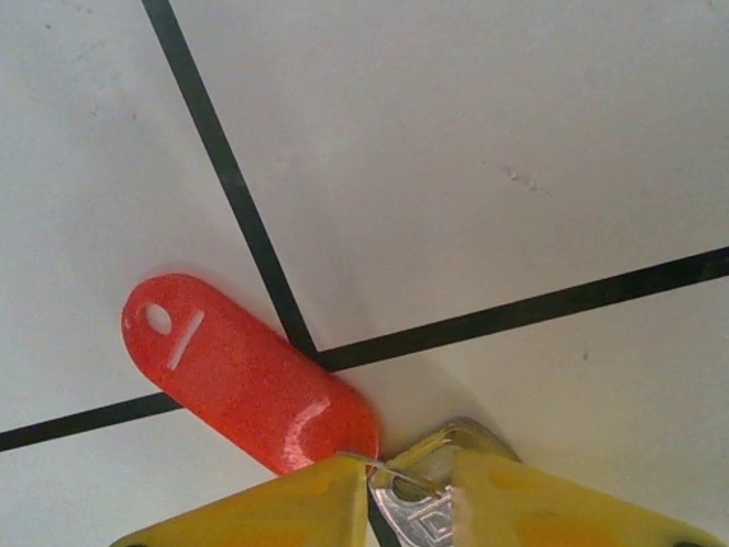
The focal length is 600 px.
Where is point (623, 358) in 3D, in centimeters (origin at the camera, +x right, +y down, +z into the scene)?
(3.7, 1.2, 8.3)

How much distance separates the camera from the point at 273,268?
94mm

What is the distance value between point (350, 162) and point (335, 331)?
0.027 meters

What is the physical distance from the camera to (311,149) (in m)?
0.085

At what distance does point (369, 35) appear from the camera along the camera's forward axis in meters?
0.078

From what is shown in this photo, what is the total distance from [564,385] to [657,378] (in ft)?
0.042

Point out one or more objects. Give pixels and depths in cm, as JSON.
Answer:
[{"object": "key", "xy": [419, 517], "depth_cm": 10.0}]

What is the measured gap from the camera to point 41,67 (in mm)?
92

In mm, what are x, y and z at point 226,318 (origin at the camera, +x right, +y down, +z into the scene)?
(-22, 7, 97)

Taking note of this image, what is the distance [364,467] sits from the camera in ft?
0.300

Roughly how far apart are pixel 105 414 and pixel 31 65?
0.201ft

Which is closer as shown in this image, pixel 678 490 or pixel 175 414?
pixel 678 490

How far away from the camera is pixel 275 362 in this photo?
96mm

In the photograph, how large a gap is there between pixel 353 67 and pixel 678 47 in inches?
1.60

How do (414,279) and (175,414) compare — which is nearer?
(414,279)

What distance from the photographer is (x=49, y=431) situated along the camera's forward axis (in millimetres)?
119

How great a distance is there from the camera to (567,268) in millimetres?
81
